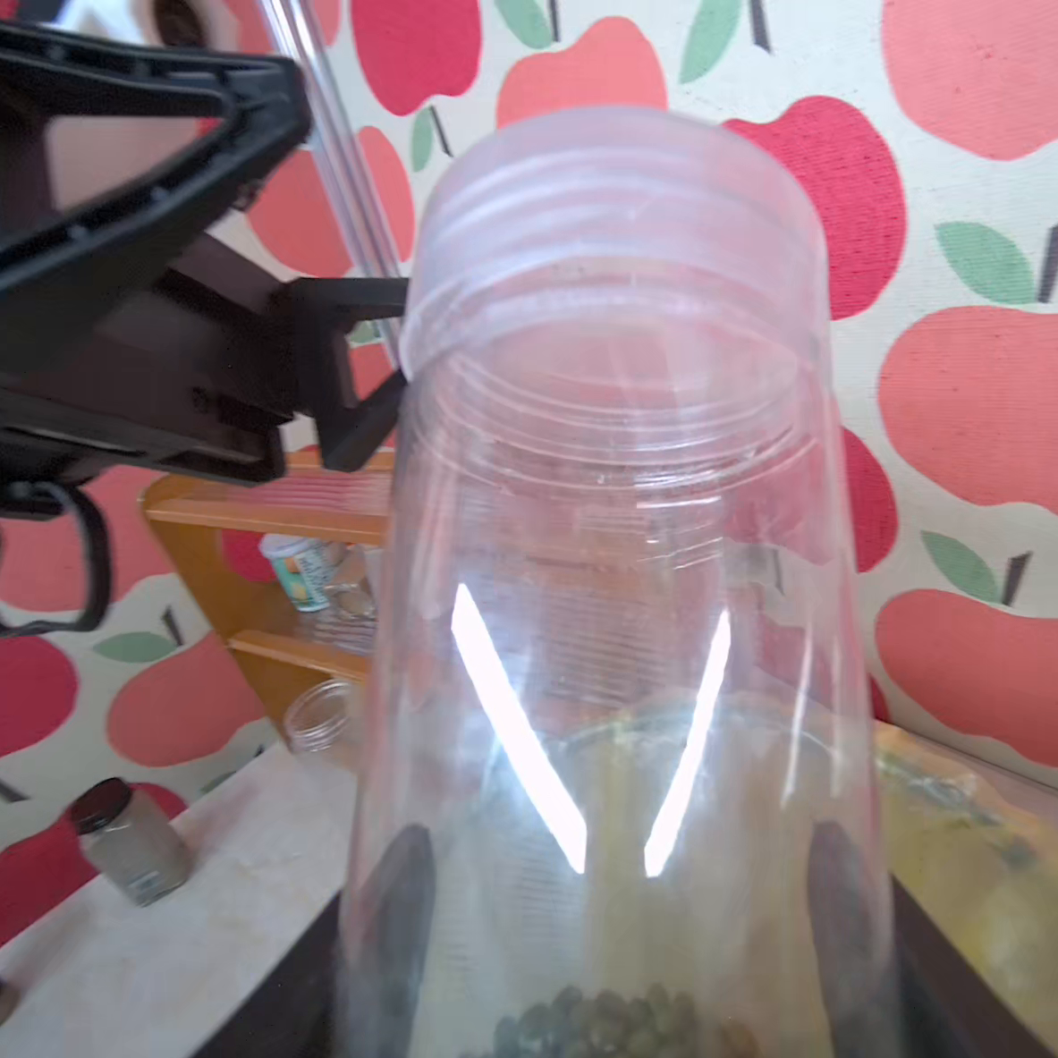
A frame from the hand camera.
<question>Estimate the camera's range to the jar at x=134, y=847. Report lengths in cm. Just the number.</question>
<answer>51.8</answer>
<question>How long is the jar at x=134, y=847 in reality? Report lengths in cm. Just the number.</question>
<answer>11.0</answer>
